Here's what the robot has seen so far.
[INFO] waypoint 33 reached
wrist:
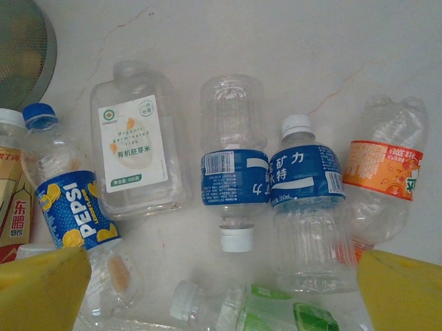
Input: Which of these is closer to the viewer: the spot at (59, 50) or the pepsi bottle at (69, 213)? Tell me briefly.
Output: The closer one is the pepsi bottle at (69, 213).
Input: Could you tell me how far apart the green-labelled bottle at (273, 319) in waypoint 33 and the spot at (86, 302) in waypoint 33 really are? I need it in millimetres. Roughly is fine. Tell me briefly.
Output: Looks like 159 mm.
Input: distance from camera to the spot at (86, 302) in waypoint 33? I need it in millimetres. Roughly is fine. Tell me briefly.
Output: Roughly 233 mm from the viewpoint.
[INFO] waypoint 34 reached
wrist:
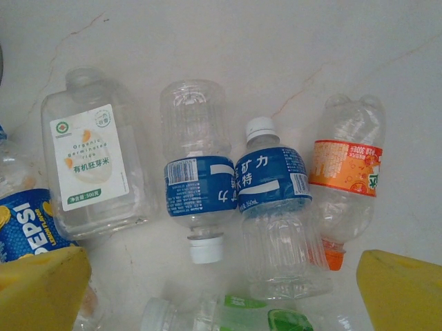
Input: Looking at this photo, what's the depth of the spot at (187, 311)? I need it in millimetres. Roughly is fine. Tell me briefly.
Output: Estimated at 223 mm.
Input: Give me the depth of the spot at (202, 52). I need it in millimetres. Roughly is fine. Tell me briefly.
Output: 312 mm.
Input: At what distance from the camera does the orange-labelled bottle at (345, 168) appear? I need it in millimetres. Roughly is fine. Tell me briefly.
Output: The depth is 227 mm.
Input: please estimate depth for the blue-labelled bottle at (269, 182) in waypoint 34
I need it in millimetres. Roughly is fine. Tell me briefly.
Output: It's about 220 mm away.
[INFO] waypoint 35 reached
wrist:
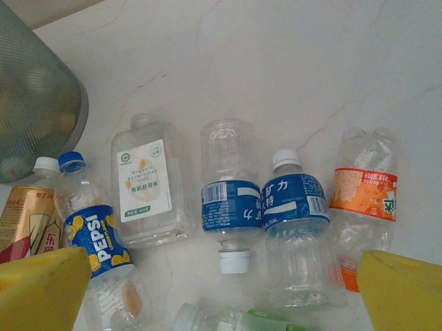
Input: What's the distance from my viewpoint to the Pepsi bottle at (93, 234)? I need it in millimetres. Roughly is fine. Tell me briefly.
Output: It's 291 mm away.
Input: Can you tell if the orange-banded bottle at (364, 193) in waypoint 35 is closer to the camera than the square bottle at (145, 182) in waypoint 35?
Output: Yes
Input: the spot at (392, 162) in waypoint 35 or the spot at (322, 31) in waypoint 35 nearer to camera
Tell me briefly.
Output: Looks like the spot at (392, 162) in waypoint 35.
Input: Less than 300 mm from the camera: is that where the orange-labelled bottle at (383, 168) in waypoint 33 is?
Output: Yes
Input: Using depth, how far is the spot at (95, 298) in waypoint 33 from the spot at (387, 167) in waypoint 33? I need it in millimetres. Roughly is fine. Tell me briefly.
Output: It's about 273 mm.
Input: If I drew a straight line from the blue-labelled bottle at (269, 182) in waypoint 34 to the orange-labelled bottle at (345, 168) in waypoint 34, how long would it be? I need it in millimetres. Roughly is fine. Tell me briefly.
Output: Around 67 mm, point to point.
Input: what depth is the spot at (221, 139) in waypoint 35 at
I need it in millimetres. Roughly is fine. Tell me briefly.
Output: Approximately 295 mm.
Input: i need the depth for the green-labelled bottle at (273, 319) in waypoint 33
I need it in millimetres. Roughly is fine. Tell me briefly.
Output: 213 mm from the camera.
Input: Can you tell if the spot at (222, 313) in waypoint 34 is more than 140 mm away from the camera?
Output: Yes
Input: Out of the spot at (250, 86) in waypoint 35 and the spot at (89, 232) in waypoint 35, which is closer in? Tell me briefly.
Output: That's the spot at (89, 232) in waypoint 35.
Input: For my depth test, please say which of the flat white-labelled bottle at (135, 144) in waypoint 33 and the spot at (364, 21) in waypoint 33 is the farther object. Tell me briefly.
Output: I think the spot at (364, 21) in waypoint 33.
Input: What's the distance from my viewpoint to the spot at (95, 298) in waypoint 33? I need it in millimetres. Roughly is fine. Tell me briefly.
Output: Depth: 234 mm.
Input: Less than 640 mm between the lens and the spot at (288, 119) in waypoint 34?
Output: Yes
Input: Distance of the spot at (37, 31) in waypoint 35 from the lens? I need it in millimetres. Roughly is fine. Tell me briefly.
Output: It's 527 mm away.
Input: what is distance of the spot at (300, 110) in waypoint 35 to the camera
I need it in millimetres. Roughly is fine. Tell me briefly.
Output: Approximately 347 mm.
